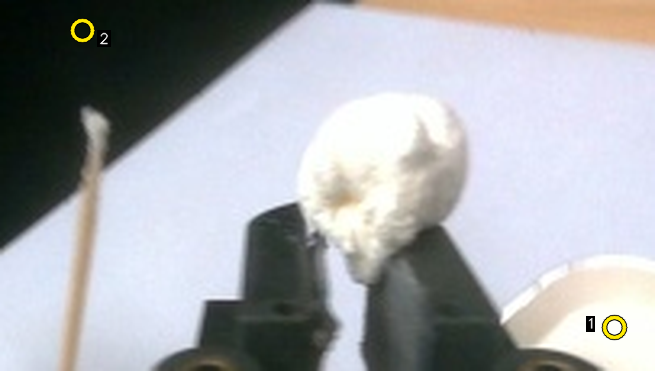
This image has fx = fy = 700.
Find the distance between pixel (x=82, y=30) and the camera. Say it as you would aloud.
nine hundred forty-three millimetres
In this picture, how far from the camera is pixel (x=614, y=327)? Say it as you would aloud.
two hundred fifty-three millimetres
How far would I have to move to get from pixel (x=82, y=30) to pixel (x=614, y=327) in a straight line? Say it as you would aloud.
eight hundred fifty-seven millimetres
